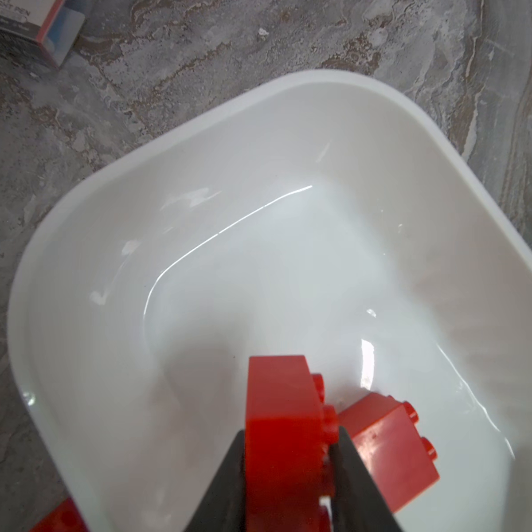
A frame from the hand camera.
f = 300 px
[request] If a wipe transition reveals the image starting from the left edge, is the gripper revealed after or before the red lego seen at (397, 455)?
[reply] before
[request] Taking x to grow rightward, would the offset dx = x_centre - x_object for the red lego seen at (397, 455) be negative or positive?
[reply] negative
